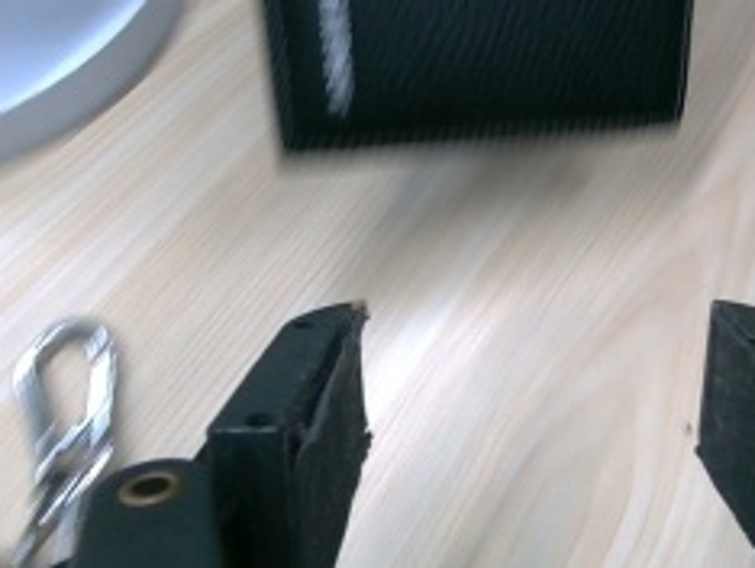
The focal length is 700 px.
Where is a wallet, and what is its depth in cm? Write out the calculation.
Pixel: (475, 20)
Edges: (269, 35), (688, 35)
Size in the image = 688 − 269 = 419 px
True size ≈ 8.9 cm
Distance = focal length × true size ÷ size in the image = 700 × 8.9 ÷ 419 = 14.9 cm
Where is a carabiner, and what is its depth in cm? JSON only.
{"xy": [66, 414], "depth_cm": 17.0}
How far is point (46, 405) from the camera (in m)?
0.170
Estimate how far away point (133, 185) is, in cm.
20.4
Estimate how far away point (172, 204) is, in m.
0.201
